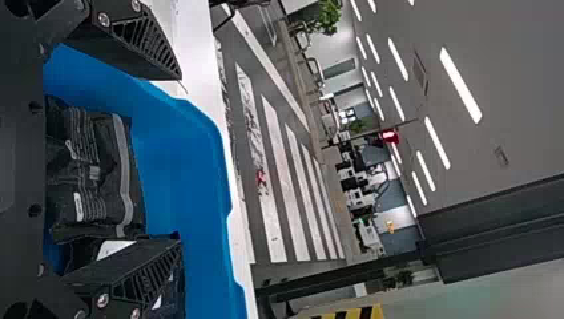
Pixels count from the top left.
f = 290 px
front-most of the spot at (260,79), the spot at (61,85):
The spot at (61,85)
the spot at (272,103) depth:
4.45 m
the spot at (266,177) depth (from camera):
3.11 m
distance from camera to the spot at (246,114):
3.17 m
real distance the spot at (450,19) to the spot at (61,85):
4.80 m
